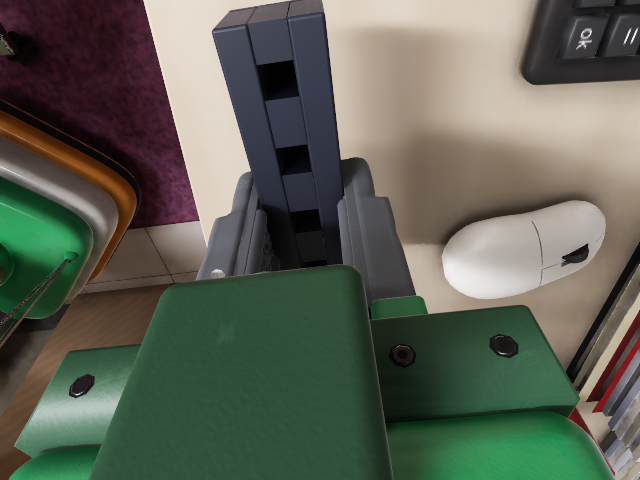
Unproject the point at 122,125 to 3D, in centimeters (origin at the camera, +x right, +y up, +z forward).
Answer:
(-49.8, 28.9, 95.0)

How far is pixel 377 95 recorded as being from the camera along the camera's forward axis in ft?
0.689

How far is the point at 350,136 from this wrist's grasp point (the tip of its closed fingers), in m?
0.083

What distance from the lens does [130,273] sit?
1.288 m

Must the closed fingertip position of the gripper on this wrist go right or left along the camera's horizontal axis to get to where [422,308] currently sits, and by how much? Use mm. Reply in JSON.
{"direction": "right", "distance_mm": 28}

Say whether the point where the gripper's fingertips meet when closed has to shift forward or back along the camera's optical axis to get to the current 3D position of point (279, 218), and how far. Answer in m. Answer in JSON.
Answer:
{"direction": "back", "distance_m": 0.020}

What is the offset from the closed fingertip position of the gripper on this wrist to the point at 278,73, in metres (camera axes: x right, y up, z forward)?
(-0.009, 0.038, -0.028)

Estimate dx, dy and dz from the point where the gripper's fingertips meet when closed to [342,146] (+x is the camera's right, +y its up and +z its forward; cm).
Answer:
(1.9, 3.7, 7.2)

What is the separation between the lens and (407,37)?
0.630ft

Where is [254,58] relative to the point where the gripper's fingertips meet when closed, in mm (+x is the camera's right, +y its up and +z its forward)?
(-13, 30, -55)

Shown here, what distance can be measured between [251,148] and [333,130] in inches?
1.04

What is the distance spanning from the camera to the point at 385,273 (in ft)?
0.316

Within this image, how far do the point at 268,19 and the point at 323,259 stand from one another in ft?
0.279

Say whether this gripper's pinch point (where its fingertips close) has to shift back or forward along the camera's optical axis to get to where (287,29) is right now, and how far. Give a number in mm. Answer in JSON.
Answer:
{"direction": "back", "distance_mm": 59}

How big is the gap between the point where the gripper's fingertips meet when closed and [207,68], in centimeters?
9.8

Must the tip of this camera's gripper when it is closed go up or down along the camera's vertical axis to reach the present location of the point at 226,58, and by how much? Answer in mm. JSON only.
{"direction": "up", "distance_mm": 30}

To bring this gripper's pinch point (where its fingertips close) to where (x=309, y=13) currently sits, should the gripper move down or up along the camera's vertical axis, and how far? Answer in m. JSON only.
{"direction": "up", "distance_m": 0.039}

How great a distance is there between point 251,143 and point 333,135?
0.026 meters

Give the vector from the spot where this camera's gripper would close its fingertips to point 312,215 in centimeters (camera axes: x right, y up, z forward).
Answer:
(0.2, -1.0, -0.8)

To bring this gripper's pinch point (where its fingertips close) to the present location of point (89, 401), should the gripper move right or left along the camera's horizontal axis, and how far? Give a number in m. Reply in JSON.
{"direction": "left", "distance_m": 0.037}
